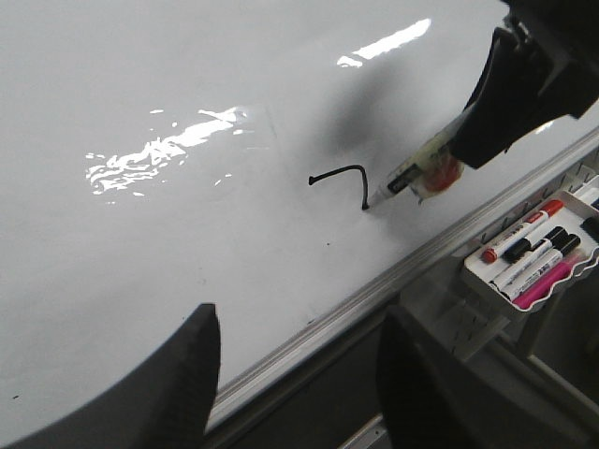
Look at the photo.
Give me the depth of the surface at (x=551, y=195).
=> Approx. 61.7 cm
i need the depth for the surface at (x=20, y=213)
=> Approx. 24.6 cm
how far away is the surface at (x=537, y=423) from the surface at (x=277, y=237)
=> Approx. 25.4 cm
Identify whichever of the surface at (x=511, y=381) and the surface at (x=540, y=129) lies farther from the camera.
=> The surface at (x=511, y=381)
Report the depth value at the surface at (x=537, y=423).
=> Approx. 6.8 cm
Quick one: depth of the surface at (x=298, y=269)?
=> Approx. 32.6 cm
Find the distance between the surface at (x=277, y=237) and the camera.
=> Approx. 31.7 cm
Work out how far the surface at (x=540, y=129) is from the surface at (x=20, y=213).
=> Approx. 41.9 cm
